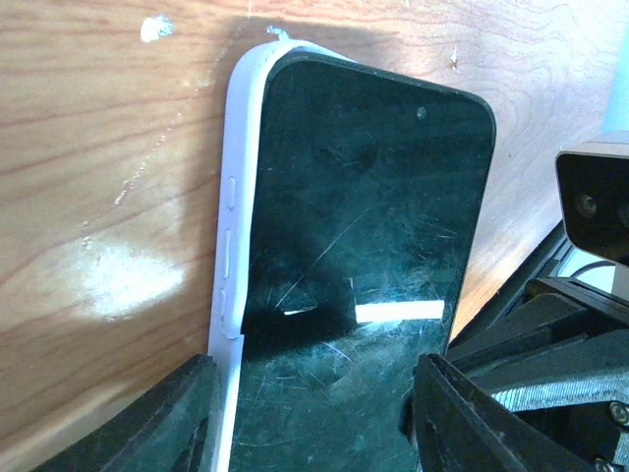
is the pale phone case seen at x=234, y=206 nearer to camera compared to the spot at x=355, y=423 yes
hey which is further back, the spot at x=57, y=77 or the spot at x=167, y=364 the spot at x=167, y=364
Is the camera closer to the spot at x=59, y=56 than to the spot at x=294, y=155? yes
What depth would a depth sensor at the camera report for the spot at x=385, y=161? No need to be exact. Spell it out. four inches
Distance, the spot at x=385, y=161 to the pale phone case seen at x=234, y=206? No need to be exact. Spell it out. two inches
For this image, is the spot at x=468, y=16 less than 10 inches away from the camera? yes
